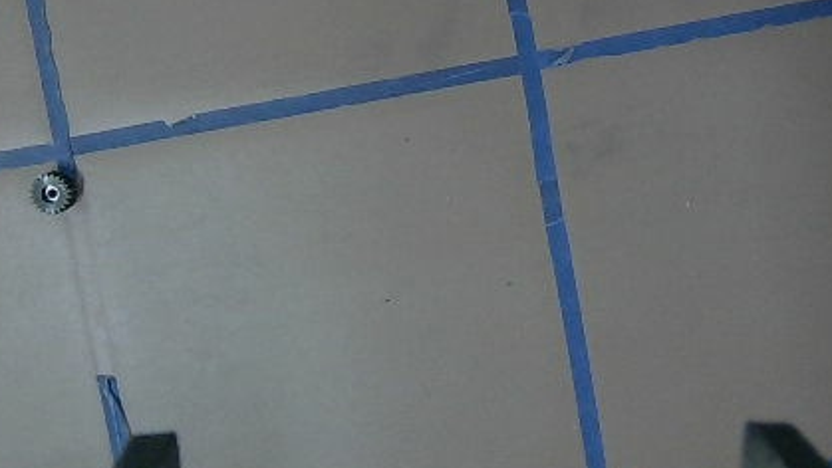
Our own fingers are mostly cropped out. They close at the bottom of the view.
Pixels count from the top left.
(1) How far are the gripper fingertips from the small black toothed bearing gear?
Solution: 37.0 centimetres
